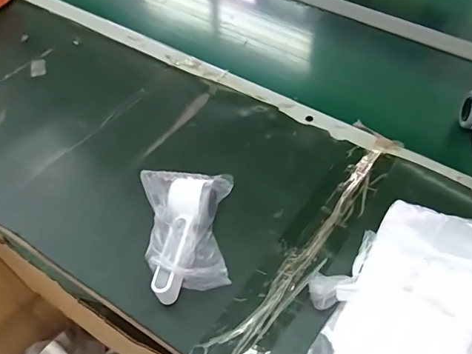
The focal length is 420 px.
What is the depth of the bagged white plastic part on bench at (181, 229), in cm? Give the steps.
Edges: (170, 171), (170, 305)
Real span ≈ 17.1 cm
Span in pixels = 305 - 171 = 134 px
Distance = focal length × real span / span in pixels = 420 × 17.1 / 134 = 53.6 cm
